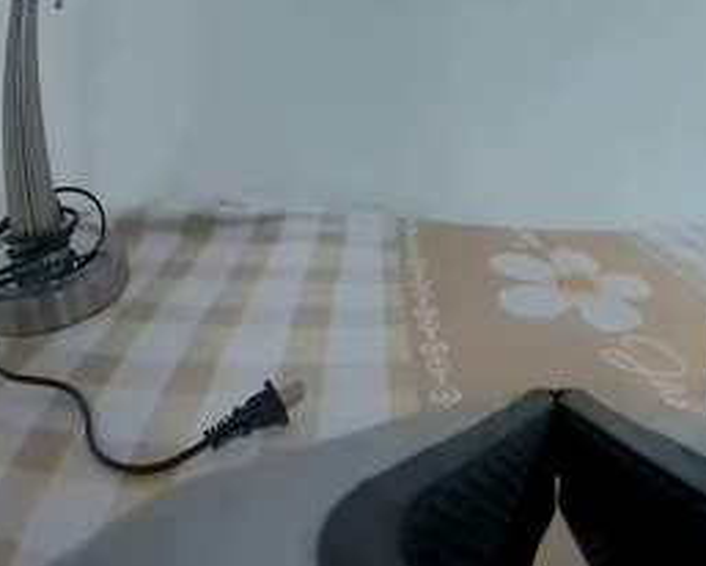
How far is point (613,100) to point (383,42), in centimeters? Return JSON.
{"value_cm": 32.2}

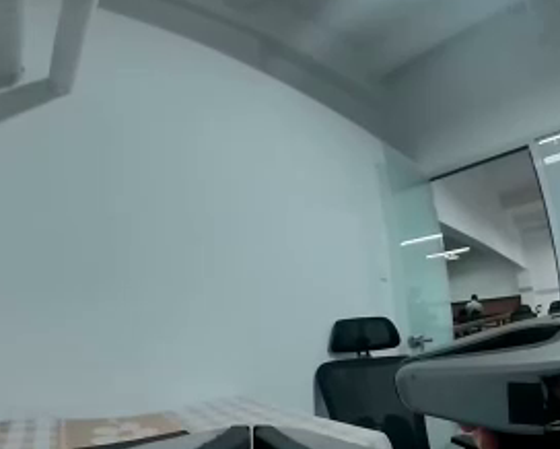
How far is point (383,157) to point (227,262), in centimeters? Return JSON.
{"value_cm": 172.8}

